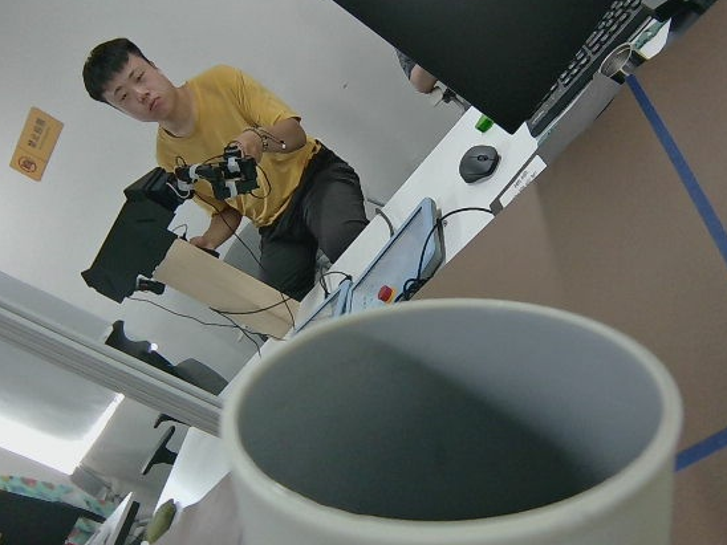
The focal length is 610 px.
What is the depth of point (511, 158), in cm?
106.7
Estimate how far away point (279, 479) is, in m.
0.13
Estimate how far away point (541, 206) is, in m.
0.67
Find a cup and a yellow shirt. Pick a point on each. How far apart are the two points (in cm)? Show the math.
Cup: at (450, 432), depth: about 15.8 cm
Yellow shirt: at (232, 102), depth: about 203.6 cm
Gap in the image plane: about 78.1 cm
Depth gap = 203.6 - 15.8 = 187.8 cm
Distance = sqrt(gap in the image plane^2 + depth gap^2) = sqrt(78.1^2 + 187.8^2) = 203.4 cm
